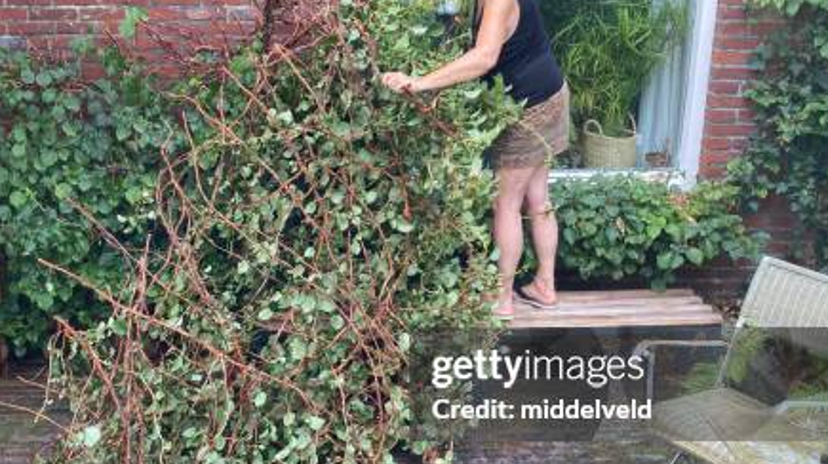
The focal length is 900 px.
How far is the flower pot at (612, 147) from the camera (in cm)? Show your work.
Opposite edges: (580, 142), (637, 142)
Physical size ~ 31.3 cm
Apparent size = 637 - 580 = 57 px
Distance = focal length * physical size / apparent size = 900 * 31.3 / 57 = 494.2 cm
